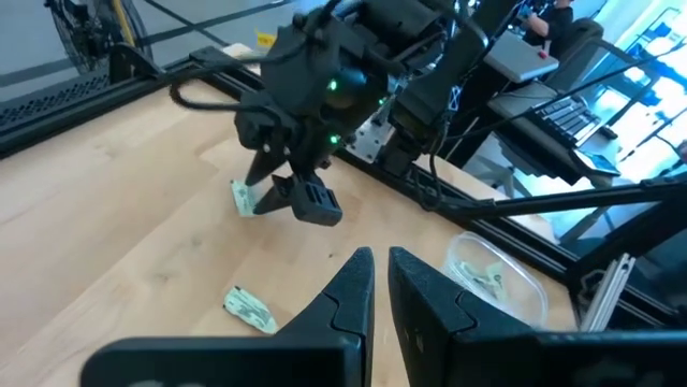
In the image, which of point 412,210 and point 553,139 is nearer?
point 412,210

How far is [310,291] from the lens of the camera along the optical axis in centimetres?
37.7

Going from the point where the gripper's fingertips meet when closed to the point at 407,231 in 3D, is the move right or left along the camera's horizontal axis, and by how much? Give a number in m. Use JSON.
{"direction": "right", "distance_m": 0.079}

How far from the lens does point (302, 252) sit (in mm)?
409

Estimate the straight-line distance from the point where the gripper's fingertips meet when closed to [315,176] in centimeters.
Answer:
24.3

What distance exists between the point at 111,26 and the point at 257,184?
1363 millimetres

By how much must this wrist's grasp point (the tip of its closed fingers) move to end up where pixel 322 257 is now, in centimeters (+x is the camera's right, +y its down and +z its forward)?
(-3.8, 5.3, 30.5)

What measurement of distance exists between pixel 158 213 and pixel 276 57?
0.216 meters

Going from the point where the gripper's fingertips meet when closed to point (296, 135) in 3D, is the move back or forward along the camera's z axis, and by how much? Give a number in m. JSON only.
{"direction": "forward", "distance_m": 0.216}

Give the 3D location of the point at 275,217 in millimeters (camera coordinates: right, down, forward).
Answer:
(-87, 25, 427)

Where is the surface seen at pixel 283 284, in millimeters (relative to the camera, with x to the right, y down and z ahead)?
(-66, 93, 370)

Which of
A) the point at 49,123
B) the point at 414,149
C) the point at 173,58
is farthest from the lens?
the point at 173,58

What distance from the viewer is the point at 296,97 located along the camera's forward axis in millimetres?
267

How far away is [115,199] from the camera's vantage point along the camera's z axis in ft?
1.170

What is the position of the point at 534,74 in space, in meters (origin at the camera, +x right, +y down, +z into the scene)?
(0.533, -0.347, 0.980)

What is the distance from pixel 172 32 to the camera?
2.243m

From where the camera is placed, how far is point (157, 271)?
0.325 meters

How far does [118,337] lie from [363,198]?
339mm

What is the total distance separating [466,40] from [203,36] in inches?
95.44

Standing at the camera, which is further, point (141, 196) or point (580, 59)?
point (580, 59)

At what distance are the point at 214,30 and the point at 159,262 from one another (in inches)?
103.04

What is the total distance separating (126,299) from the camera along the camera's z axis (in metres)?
0.297

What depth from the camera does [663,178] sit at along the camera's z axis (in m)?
0.455

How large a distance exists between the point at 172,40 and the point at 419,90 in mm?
2253

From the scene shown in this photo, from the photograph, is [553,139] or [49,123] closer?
[49,123]

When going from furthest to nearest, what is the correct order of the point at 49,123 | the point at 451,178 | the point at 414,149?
the point at 451,178 → the point at 414,149 → the point at 49,123

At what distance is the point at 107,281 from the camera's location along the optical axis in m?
0.301
